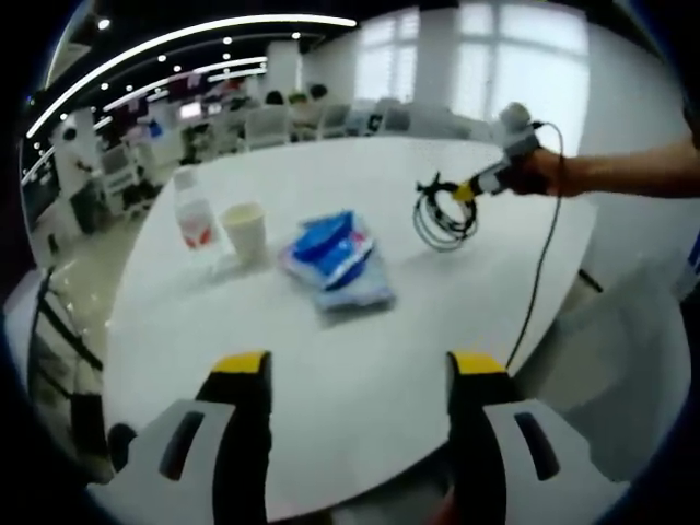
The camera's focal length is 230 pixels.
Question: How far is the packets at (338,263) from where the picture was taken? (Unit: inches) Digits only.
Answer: 13.0

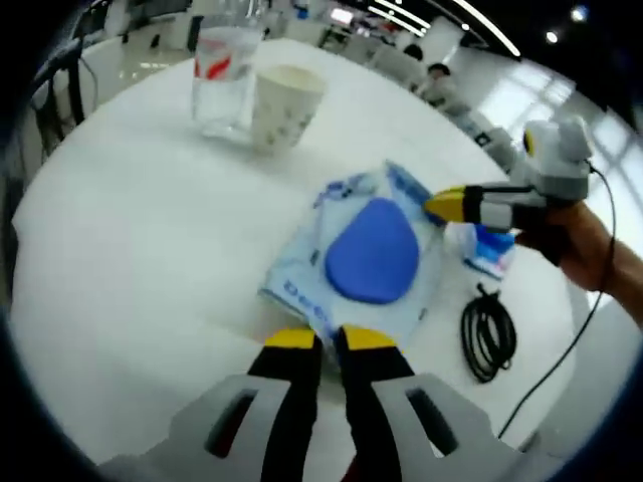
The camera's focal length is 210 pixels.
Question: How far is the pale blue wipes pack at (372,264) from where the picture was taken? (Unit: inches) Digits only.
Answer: 6.4

